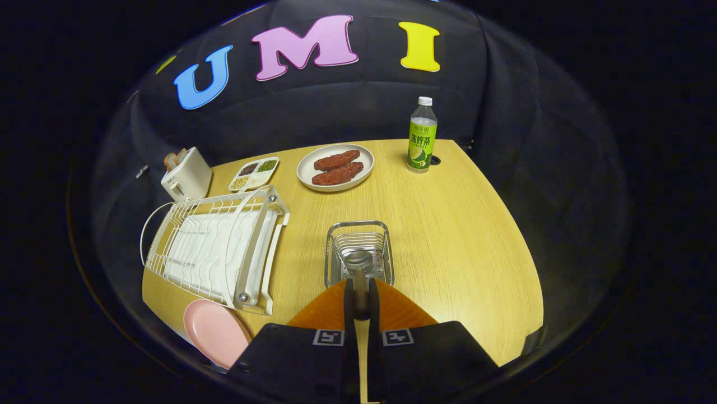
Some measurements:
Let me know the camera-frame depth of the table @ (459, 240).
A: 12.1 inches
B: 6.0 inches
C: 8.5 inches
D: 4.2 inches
A: 12.1 inches
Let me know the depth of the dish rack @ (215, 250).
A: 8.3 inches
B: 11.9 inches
B: 11.9 inches
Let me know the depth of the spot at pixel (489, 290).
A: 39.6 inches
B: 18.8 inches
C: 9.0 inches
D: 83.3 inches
C: 9.0 inches
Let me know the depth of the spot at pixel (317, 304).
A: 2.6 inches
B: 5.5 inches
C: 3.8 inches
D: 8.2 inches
C: 3.8 inches
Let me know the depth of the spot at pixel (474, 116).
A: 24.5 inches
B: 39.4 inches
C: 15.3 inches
A: 24.5 inches
